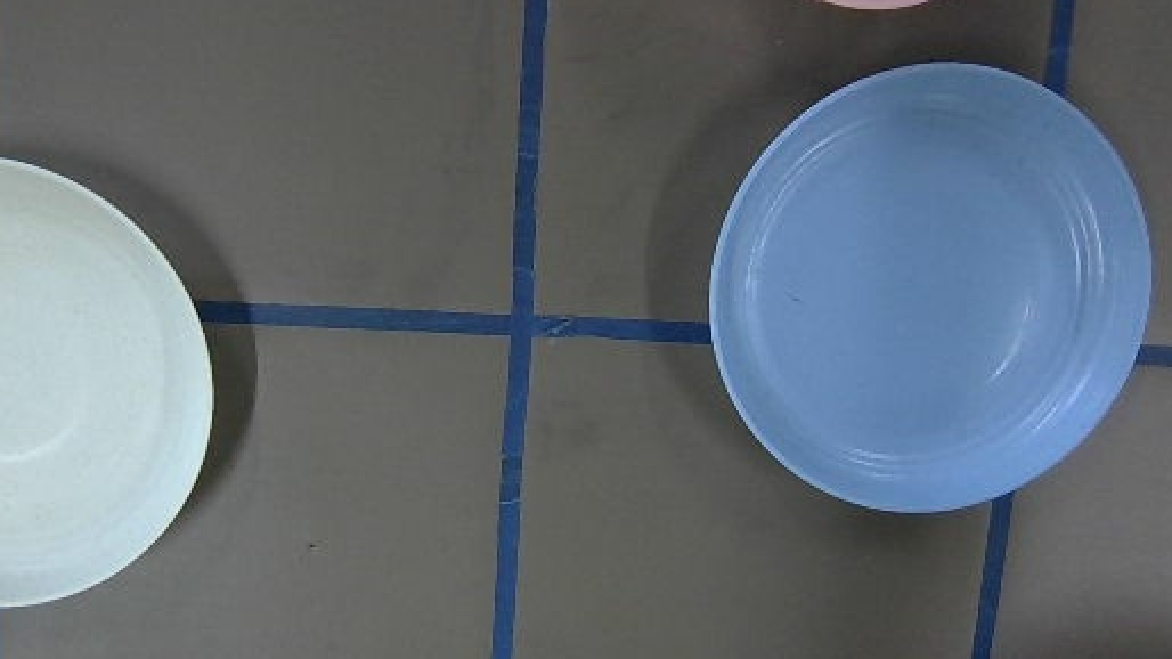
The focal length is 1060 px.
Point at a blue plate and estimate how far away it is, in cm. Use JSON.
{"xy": [931, 279], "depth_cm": 49.1}
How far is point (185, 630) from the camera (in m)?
0.510
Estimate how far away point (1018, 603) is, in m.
0.523
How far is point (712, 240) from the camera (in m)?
0.490
